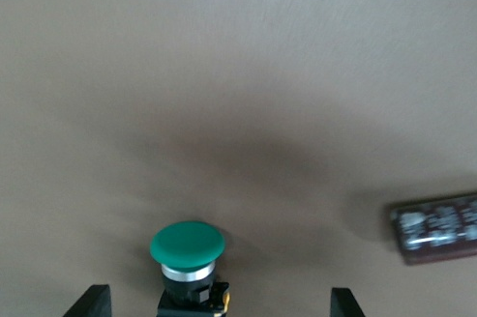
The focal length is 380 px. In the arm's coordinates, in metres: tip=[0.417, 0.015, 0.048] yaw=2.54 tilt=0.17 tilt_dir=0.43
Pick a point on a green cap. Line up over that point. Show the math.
Green cap: pixel (187, 245)
Where the gripper would land: (237, 239)
Error right in the image: about -0.025 m
Error up in the image: about 0.007 m
Image right, in the arm's axes = (cos(yaw), sin(yaw)) = (cos(2.54), sin(2.54)) = (-0.824, 0.566)
Image up, in the arm's axes = (-sin(yaw), cos(yaw)) = (-0.566, -0.824)
Move = error right * image right + error up * image up = -0.025 * (-0.824, 0.566) + 0.007 * (-0.566, -0.824) = (0.017, -0.020) m
Goal = tip + move = (0.417, 0.015) + (0.017, -0.020) = (0.434, -0.005) m
Distance to move = sqrt(0.017^2 + (-0.020)^2) = 0.026 m
Lined up already (within 0.02 m)? 0.026 >= 0.02, so no
